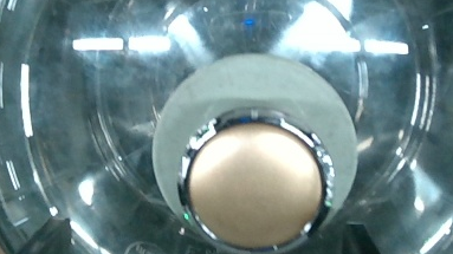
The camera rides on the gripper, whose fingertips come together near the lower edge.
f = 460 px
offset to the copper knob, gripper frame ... right 1.5 cm, up 3.5 cm, back 3.4 cm
